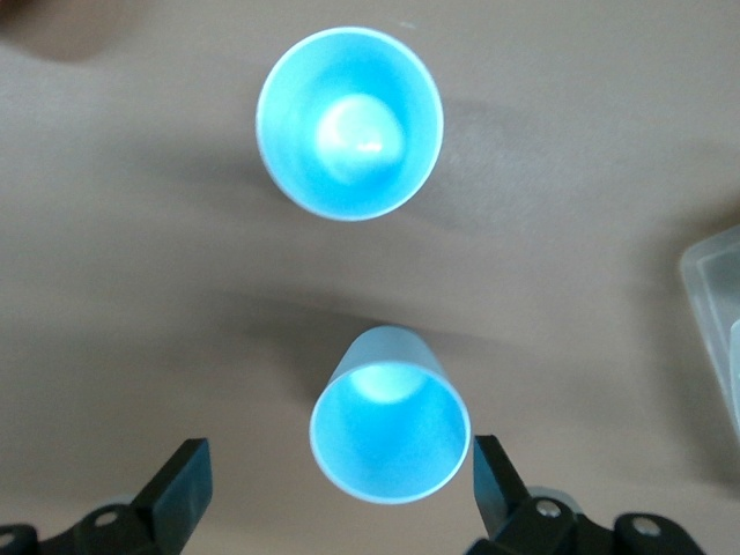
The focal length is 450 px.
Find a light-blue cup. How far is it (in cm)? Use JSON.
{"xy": [350, 121], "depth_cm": 26.0}
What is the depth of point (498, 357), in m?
0.293
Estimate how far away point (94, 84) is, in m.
0.263
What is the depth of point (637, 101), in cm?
25.6
